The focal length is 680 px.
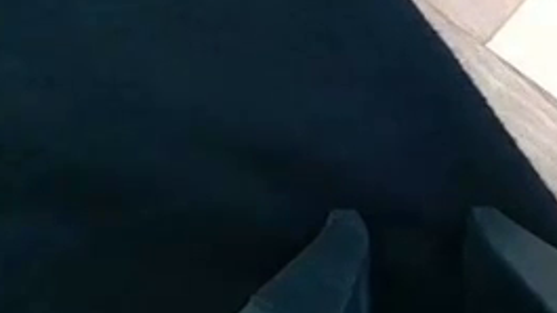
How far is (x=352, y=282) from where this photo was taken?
0.078 metres

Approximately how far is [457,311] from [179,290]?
0.154ft

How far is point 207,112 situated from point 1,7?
0.050m

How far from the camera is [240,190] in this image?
12.1cm

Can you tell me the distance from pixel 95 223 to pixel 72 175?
0.034 feet

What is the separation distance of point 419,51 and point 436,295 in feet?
0.141

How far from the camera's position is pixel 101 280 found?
123 millimetres

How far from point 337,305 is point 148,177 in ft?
0.205

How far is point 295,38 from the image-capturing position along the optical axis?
126 millimetres

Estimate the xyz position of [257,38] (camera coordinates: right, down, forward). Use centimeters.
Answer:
(-0.4, -2.2, 12.8)

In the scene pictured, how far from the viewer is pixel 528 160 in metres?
0.112

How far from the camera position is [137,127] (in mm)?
129

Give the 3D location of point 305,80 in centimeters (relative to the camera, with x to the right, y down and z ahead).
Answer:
(0.5, -1.4, 12.3)

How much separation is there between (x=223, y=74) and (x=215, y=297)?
40mm

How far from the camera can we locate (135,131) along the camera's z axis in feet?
0.421

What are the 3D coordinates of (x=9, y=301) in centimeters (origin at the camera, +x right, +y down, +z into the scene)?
(-4.7, 2.5, 12.6)

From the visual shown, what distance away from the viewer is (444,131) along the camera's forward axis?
0.115 meters

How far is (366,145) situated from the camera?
0.118 metres
